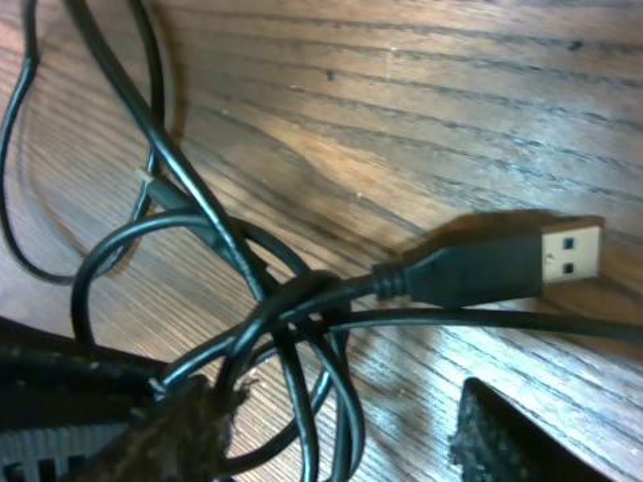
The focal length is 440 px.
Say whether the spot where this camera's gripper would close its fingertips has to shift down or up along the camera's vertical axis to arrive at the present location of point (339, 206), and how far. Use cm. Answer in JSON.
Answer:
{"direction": "up", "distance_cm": 4.4}

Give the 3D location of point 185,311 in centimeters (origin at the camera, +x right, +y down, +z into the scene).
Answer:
(-5.6, 2.9, 18.2)

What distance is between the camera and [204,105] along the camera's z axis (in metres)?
0.147

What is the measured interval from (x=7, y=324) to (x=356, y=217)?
84 mm

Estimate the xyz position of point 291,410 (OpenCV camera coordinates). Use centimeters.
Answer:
(-1.1, 6.3, 16.1)

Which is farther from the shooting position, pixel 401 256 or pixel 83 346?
pixel 401 256

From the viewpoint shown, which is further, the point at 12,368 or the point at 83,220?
the point at 83,220

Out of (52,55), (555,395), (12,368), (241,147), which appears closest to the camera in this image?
(12,368)

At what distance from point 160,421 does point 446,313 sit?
0.068 m

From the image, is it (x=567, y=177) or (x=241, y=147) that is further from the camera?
(x=241, y=147)

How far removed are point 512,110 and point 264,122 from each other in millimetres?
73

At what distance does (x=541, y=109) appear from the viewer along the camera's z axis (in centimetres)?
9.1

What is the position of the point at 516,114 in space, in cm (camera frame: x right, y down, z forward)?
(4.3, -2.8, 9.4)

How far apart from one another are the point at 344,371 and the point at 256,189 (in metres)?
0.065

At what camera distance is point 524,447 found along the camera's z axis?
6.3 cm

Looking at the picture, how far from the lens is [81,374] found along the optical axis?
90 millimetres

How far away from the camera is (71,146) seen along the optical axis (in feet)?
0.655

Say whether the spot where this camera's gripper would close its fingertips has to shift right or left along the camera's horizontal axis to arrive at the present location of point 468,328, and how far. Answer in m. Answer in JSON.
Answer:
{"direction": "right", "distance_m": 0.034}

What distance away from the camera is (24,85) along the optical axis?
20.6cm

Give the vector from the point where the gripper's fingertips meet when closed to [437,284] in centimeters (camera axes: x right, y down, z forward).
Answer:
(2.1, -2.5, 0.2)

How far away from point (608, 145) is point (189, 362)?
10.2 centimetres

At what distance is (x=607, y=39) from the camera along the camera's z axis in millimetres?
81

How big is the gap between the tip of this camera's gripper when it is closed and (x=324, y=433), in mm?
68

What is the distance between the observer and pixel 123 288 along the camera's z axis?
20.5 cm

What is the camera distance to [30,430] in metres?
0.077

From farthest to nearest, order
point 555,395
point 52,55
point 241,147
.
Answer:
point 52,55
point 241,147
point 555,395
